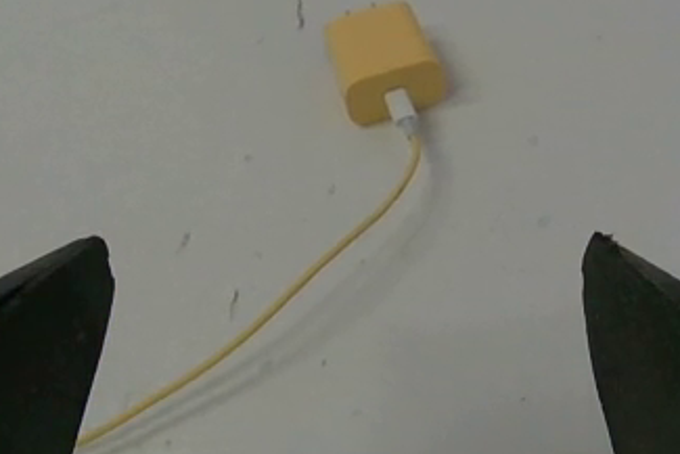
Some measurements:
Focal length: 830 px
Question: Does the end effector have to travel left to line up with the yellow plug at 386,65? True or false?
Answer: false

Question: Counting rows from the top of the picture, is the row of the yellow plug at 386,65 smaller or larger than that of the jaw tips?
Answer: smaller

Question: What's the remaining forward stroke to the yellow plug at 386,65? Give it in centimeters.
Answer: approximately 16.6 cm

